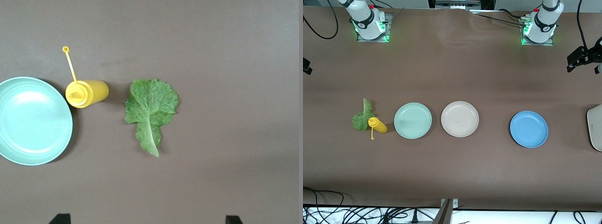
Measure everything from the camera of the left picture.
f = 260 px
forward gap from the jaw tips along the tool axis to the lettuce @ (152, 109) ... 42.4 cm
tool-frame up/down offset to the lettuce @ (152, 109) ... Up by 4.9 cm
